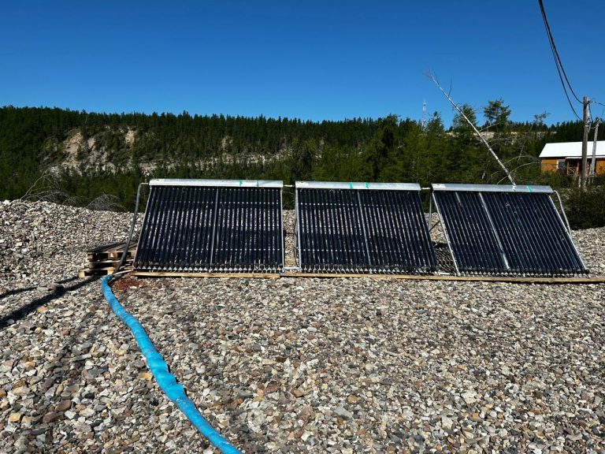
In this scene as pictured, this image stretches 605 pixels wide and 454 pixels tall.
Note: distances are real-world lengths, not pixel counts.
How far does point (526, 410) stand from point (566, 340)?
225 cm

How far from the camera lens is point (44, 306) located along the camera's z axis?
704cm

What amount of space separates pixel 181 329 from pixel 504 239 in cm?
718

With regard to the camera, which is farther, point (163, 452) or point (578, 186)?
point (578, 186)

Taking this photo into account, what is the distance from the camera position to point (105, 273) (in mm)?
9258

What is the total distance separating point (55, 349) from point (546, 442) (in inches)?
225

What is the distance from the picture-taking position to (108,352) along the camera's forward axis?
550 cm

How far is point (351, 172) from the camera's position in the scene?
42.8 metres

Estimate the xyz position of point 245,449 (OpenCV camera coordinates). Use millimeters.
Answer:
(-523, 2037, 3934)

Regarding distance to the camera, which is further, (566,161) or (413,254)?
(566,161)

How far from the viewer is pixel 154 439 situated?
4055 mm

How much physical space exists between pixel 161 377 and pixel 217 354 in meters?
0.84

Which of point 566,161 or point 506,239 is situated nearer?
point 506,239

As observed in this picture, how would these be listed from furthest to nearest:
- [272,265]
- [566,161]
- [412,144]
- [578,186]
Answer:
[566,161]
[412,144]
[578,186]
[272,265]

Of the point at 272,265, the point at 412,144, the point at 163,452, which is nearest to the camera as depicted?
the point at 163,452

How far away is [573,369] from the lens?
5.52 metres

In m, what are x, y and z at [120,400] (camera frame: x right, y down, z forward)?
(-1.95, 1.86, 4.60)

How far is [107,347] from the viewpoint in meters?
5.62

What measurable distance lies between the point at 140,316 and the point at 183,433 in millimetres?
2919

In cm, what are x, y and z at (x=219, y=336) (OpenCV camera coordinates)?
(-115, 153, 597)

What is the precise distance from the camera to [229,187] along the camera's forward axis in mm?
10086

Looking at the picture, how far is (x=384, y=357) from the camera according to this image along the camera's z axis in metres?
5.63

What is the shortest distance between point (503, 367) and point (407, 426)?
193 cm
